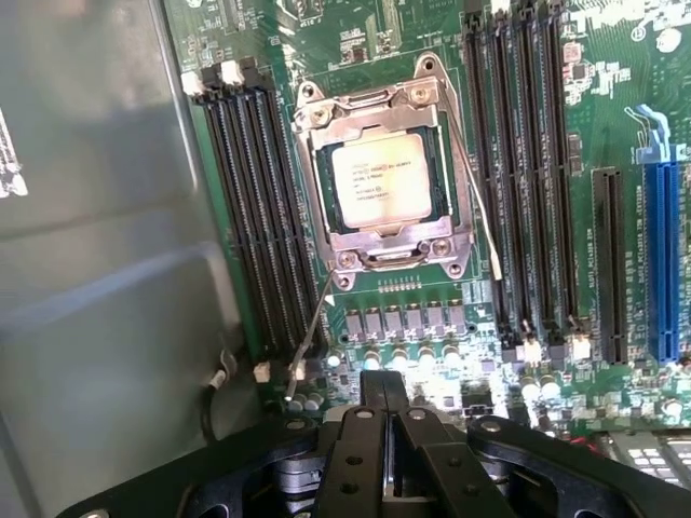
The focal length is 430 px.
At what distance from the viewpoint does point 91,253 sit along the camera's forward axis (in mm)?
147

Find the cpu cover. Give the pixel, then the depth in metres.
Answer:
(394, 241), 0.200 metres

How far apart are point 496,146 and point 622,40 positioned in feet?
0.201

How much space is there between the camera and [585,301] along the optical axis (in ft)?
0.647

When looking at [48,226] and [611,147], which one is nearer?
[48,226]

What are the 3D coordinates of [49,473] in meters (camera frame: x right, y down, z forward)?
(-0.089, 0.063, 0.127)

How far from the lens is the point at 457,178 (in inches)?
7.59

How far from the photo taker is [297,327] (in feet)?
0.749

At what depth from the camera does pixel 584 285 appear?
0.643 ft

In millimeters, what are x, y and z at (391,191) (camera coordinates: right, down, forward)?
(21, -33, 195)

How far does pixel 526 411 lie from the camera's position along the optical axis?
215 mm

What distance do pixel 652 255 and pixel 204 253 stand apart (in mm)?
208

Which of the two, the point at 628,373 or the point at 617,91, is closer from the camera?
the point at 617,91

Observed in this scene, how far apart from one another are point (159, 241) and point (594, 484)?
17.2 cm

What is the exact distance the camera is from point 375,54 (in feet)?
0.618

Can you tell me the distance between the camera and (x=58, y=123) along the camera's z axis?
0.139m

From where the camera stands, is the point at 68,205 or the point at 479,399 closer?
the point at 68,205

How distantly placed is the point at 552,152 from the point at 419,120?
0.059 metres
